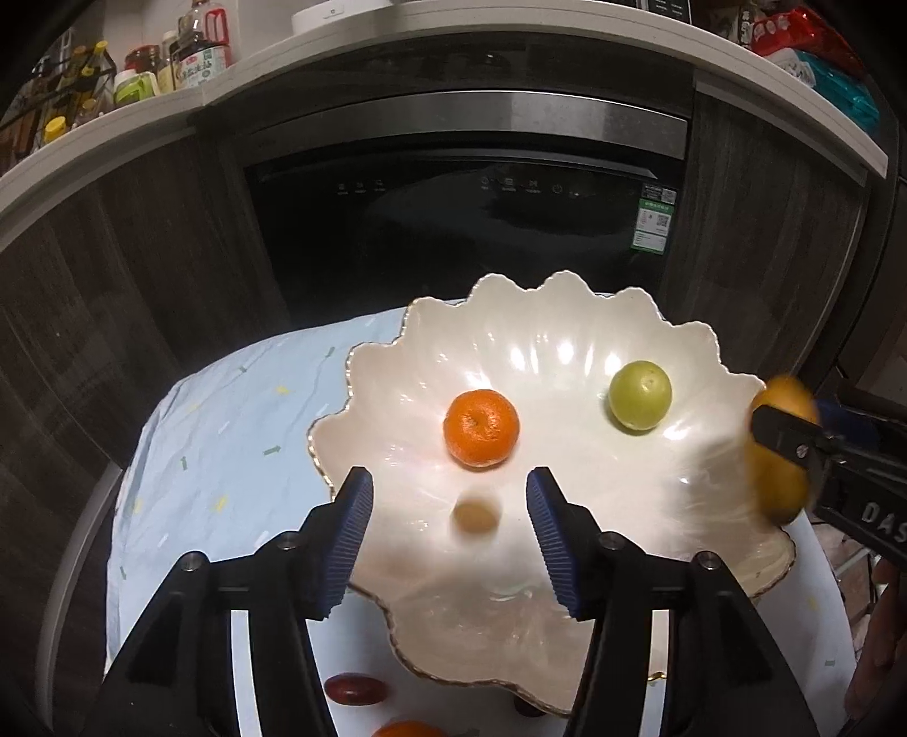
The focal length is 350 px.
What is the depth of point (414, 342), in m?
0.238
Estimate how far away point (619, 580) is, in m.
0.059
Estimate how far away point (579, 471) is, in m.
0.213
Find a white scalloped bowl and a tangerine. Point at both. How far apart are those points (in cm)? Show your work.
White scalloped bowl: pixel (474, 613), depth ≈ 14.5 cm
Tangerine: pixel (480, 423), depth ≈ 20.0 cm
Gap in the image plane ≈ 9.0 cm
Depth gap = 20.0 − 14.5 = 5.5 cm
Total distance = √(gap in the image plane² + depth gap²) = √(9.0² + 5.5²) = 10.5 cm
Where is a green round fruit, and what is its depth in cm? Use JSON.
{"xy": [640, 387], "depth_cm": 20.4}
